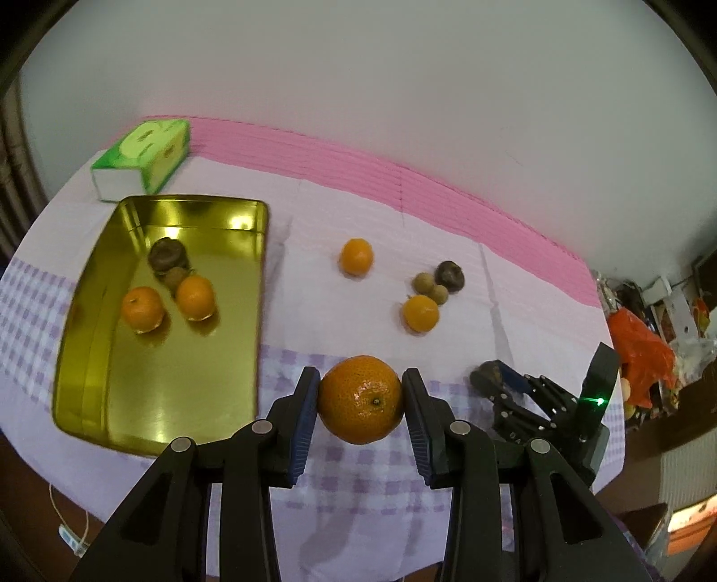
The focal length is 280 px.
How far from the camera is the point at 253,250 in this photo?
0.910 feet

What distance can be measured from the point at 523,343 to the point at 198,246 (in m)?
0.438

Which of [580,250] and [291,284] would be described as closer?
[291,284]

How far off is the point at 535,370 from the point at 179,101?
779 millimetres

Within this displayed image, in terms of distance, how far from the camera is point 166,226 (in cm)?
24.9

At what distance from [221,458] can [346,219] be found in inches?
12.83

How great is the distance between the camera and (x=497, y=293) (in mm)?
380

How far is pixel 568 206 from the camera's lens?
1.568ft

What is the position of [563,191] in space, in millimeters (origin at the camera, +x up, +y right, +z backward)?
(251, 453, -451)

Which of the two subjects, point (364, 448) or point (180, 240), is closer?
point (364, 448)

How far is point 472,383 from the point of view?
281 millimetres

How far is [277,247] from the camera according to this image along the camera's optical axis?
29.0cm

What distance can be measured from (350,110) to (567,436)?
537mm

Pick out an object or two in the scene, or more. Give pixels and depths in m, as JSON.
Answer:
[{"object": "large orange mandarin", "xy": [360, 398], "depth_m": 0.099}]

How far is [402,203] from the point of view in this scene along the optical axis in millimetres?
410

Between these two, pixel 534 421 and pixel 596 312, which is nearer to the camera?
pixel 534 421

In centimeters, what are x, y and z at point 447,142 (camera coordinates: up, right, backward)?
(29.5, 15.9, -42.3)

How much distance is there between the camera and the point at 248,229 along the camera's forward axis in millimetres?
281
